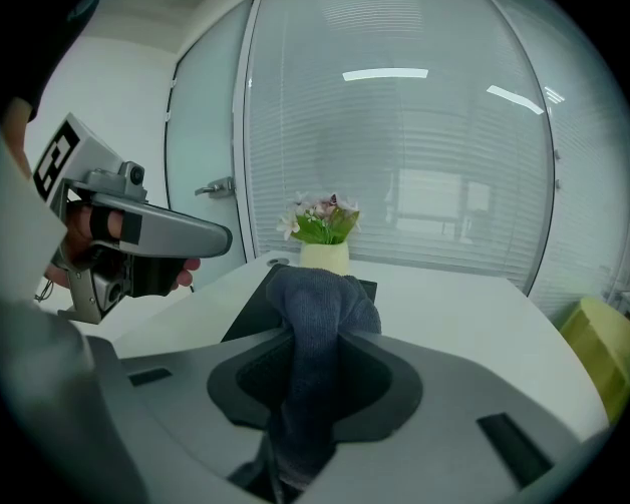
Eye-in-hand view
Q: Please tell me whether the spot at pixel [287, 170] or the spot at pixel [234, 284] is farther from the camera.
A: Depth comparison of the spot at pixel [287, 170] and the spot at pixel [234, 284]: the farther is the spot at pixel [287, 170].
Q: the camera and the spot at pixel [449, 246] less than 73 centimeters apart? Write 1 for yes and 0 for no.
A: 1
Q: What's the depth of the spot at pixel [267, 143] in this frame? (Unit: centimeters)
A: Seen from the camera, the spot at pixel [267, 143] lies at a depth of 45.0 centimeters.
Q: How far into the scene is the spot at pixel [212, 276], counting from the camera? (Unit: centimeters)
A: Looking through the camera, the spot at pixel [212, 276] is about 80.4 centimeters away.
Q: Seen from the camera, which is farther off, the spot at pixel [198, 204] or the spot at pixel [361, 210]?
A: Given the spot at pixel [198, 204] and the spot at pixel [361, 210], the farther one from the lens is the spot at pixel [198, 204].
